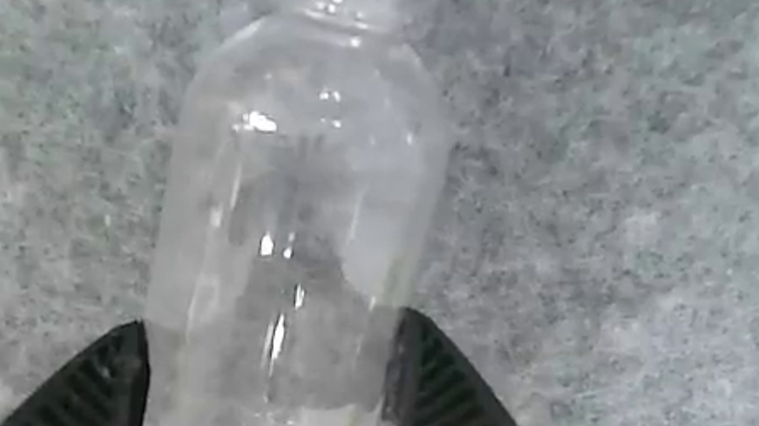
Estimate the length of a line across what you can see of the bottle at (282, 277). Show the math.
True size ≈ 4.6 cm
Edges: (157, 249), (403, 304)
Size in the image = √((403 − 157)² + (304 − 249)²) = 252 px
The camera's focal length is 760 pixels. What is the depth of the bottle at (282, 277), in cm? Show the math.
Distance from the camera = focal length × true size ÷ size in the image = 760 × 4.6 ÷ 252 = 13.9 cm
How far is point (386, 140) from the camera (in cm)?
13.0
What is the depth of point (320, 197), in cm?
13.2
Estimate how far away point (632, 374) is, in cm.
16.0
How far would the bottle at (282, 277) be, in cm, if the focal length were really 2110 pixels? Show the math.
Distance from the camera = focal length × true size ÷ size in the image = 2110 × 4.6 ÷ 252 = 38.5 cm
